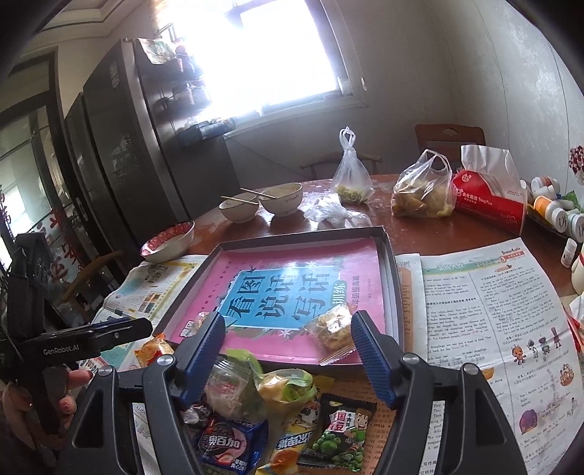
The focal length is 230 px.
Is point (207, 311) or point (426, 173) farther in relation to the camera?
point (426, 173)

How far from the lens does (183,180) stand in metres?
0.965

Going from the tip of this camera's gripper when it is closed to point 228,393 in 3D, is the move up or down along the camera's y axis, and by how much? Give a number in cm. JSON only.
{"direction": "down", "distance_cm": 7.7}

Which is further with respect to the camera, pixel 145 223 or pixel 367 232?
pixel 145 223

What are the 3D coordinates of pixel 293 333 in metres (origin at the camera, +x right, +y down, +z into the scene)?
(0.005, 0.089, 0.246)

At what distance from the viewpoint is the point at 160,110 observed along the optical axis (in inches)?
30.21

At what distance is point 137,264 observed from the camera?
1241 mm

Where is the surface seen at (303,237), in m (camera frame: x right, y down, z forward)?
(0.023, -0.031, 0.375)

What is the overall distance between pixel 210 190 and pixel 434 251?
115.2 centimetres

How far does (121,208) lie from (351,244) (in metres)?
1.277

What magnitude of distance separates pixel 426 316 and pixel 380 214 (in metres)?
0.281

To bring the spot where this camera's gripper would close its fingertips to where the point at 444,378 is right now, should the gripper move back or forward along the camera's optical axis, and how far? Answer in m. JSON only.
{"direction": "back", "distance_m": 0.066}

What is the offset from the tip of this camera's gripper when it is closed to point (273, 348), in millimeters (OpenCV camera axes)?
(-19, 67, 106)

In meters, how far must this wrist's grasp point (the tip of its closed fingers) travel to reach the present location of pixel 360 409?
0.110

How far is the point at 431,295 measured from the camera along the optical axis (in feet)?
0.789

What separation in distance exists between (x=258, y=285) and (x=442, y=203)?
0.376 m

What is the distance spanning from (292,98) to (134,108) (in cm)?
91.9

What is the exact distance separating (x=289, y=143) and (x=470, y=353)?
4.463 ft

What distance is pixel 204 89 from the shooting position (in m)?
0.876

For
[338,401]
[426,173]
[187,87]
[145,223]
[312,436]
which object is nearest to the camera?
[312,436]

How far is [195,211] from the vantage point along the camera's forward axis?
1.056 metres

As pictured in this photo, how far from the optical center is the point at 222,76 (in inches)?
43.05

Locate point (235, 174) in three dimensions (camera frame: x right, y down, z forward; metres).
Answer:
(-0.363, -0.553, 1.420)

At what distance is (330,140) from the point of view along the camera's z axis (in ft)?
3.890

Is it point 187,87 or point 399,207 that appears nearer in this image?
point 399,207

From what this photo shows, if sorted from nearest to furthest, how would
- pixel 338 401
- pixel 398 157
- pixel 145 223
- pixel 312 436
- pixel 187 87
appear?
pixel 312 436, pixel 338 401, pixel 187 87, pixel 145 223, pixel 398 157

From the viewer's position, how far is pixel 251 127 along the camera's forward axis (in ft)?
4.046
